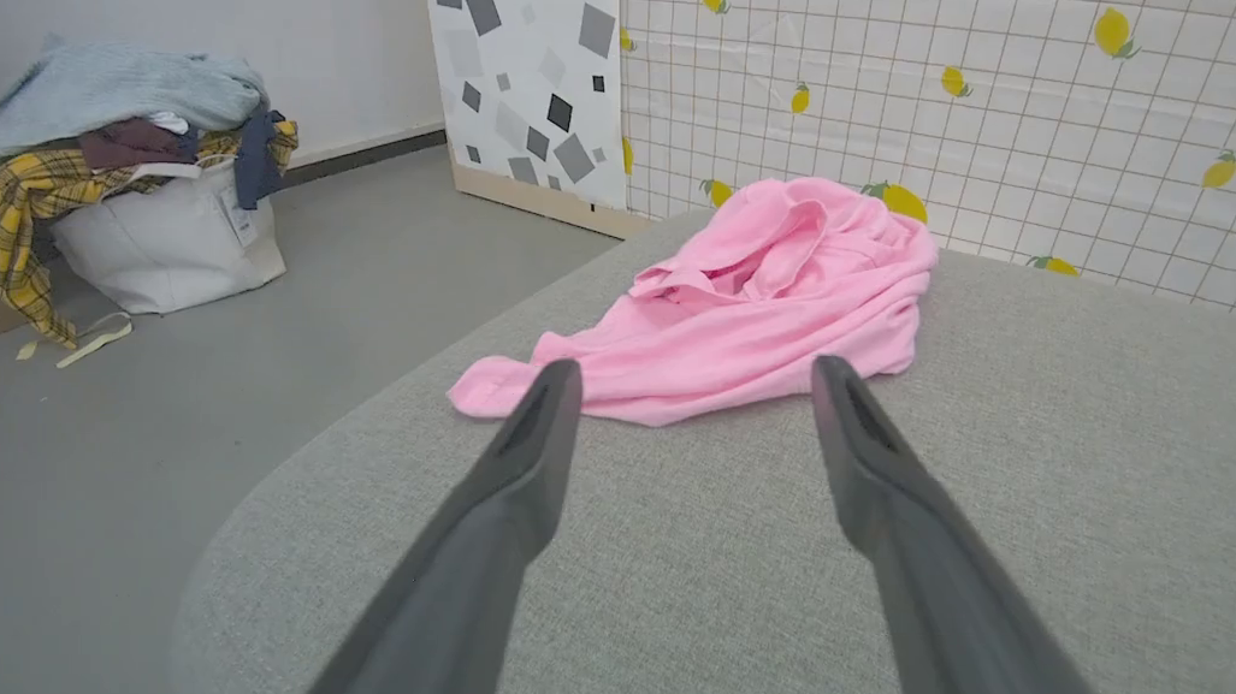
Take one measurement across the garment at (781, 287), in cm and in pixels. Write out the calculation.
True size ≈ 24.3 cm
Edges: (537, 342), (936, 253)
Size in the image = √((936 - 537)² + (342 - 253)²) = 409 px
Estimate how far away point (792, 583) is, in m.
0.225
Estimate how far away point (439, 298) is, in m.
1.135
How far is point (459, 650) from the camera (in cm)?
6.2
